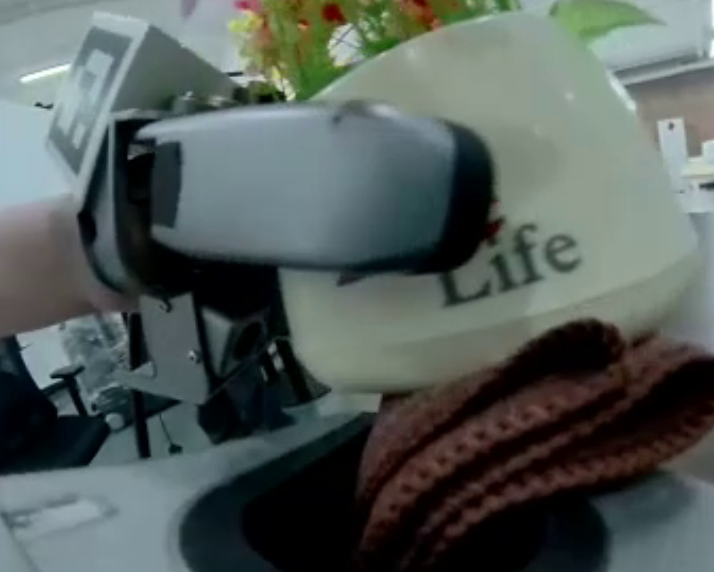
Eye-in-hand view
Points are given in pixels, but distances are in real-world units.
The spot at pixel (604, 49) lies at a distance from the spot at pixel (338, 398) of about 629 cm.
The 3D distance between the spot at pixel (251, 392) and the spot at pixel (292, 385) comes to 44 cm.
The spot at pixel (292, 385) sits 187 cm from the camera.
The spot at pixel (604, 49) is at a depth of 348 cm.
The range from the camera to the spot at pixel (338, 398) is 184 cm.
The scene depth at the spot at pixel (273, 419) is 153 cm.
From where the picture was taken, the spot at pixel (251, 392) is about 145 cm away.
